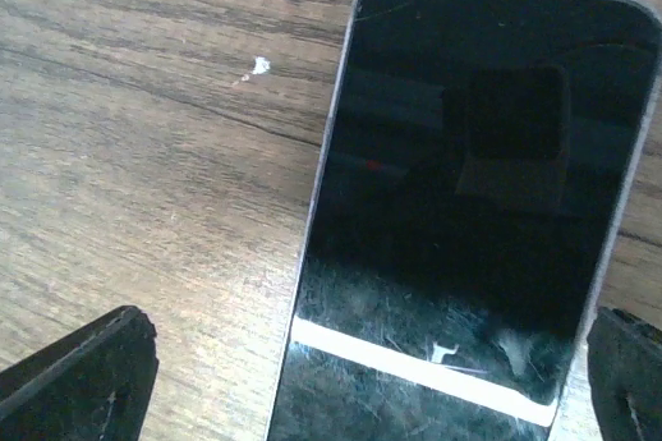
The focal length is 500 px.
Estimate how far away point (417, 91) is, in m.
0.120
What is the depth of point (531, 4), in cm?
11.1
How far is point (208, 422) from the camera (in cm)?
15.5
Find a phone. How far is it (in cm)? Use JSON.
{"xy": [495, 95], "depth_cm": 11.5}
